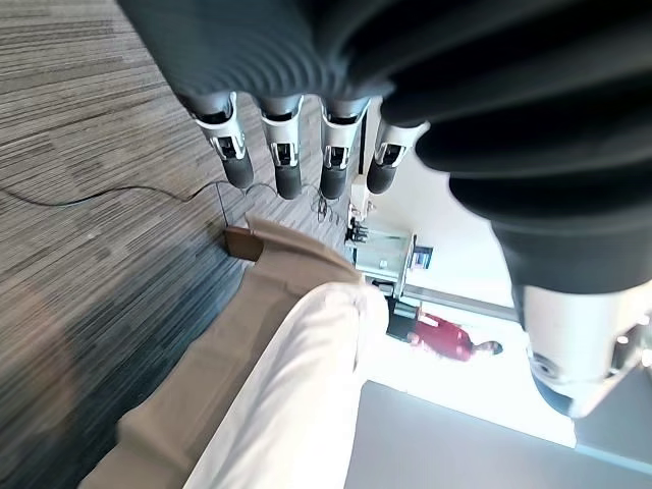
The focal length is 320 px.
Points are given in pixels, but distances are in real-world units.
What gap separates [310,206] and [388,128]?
180.2 cm

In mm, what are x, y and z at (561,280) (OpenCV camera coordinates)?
(65, 5, 92)

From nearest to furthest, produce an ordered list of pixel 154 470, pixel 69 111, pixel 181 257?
pixel 154 470 → pixel 69 111 → pixel 181 257

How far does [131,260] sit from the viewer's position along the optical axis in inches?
33.59

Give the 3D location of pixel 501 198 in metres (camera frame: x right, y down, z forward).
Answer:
(0.043, -0.017, 0.082)

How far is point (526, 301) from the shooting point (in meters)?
0.111

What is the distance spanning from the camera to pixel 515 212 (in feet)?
0.260

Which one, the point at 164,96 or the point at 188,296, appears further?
the point at 188,296

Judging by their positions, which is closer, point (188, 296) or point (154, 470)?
point (154, 470)

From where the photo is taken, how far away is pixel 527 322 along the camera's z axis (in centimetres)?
12.1

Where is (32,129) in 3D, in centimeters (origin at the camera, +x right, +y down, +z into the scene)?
(-57.5, -25.5, 60.6)

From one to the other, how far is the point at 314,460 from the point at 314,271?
50.3 cm

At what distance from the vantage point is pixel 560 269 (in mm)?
89

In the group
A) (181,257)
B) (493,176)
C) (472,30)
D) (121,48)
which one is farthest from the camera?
(181,257)

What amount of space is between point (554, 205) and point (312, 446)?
2.119 feet

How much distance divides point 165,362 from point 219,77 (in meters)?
1.147

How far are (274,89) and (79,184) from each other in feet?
2.760

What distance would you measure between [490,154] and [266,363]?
2.291 feet

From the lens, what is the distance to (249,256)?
3.948ft

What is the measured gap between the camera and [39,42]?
584 mm

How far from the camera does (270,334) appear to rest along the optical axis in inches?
30.77

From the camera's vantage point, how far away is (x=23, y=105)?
0.586m

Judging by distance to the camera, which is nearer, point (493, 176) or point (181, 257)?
point (493, 176)
